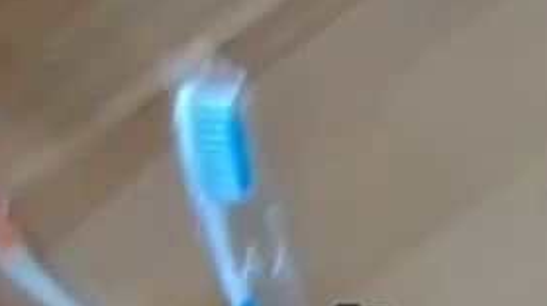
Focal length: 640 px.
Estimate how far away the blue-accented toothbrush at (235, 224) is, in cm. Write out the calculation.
Actual size ≈ 2.2 cm
Endpoints: (204, 233), (276, 214)
Size in pixels = √((276 - 204)² + (233 - 214)²) = 74 px
Depth = focal length · actual size / size in pixels = 640 · 2.2 / 74 = 19.0 cm
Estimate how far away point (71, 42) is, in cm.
15.3
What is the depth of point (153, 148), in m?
0.169
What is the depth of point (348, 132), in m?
0.187
